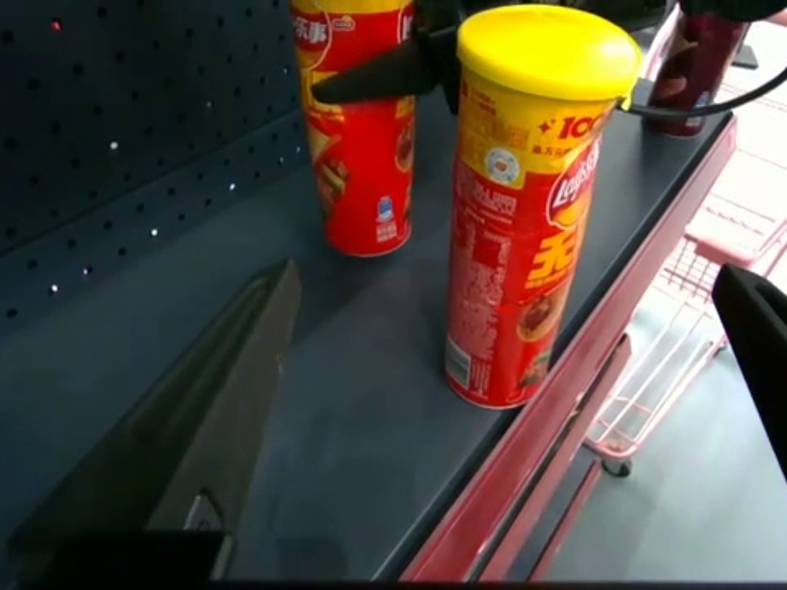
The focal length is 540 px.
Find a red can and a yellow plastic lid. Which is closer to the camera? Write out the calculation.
Red can: pixel (348, 30), depth ≈ 29.0 cm
Yellow plastic lid: pixel (553, 51), depth ≈ 20.5 cm
Comparison: 20.5 < 29.0
Closer: yellow plastic lid
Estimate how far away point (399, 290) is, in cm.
40.0
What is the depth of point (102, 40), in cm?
32.2
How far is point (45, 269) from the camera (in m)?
0.352
